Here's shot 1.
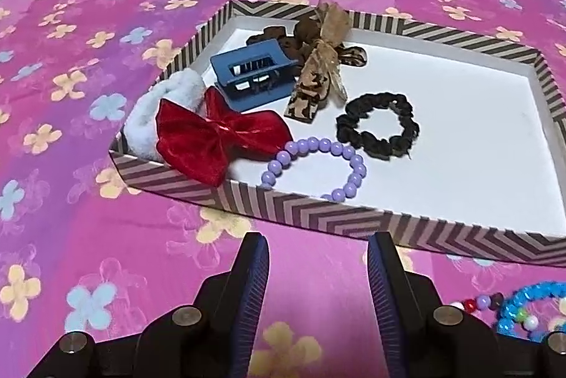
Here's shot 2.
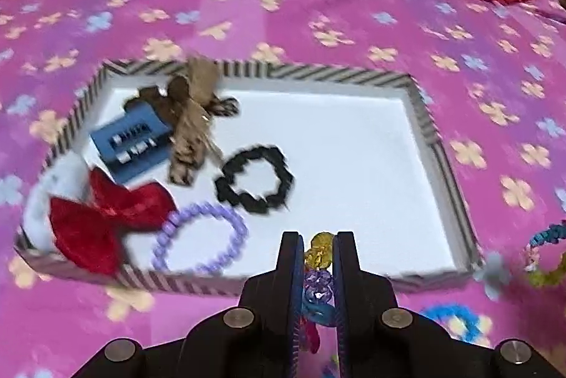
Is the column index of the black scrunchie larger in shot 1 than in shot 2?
yes
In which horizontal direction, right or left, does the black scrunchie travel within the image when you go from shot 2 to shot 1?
right
